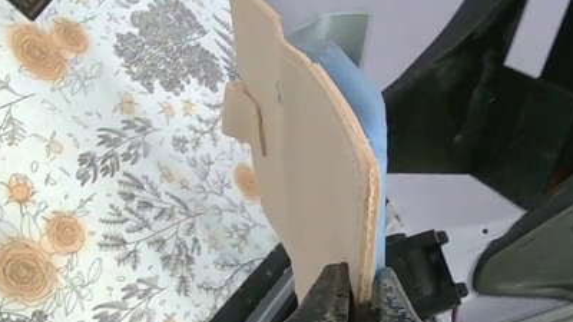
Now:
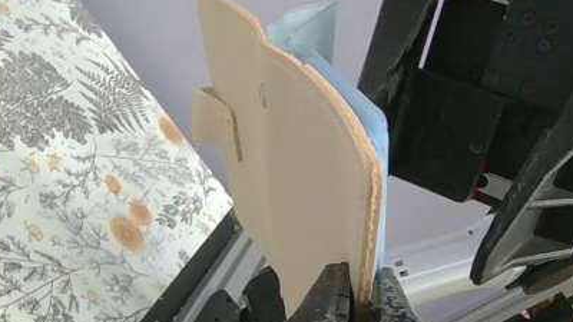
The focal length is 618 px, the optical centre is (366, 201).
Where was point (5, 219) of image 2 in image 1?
[141, 159]
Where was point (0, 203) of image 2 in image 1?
[138, 143]
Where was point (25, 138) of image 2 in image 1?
[163, 82]
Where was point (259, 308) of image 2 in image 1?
hidden
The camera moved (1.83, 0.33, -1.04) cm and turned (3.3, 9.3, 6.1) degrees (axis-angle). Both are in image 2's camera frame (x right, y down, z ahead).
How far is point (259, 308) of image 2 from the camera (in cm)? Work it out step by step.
Same point in image 1: hidden, so can't triangulate
Depth ≈ 51.2 cm
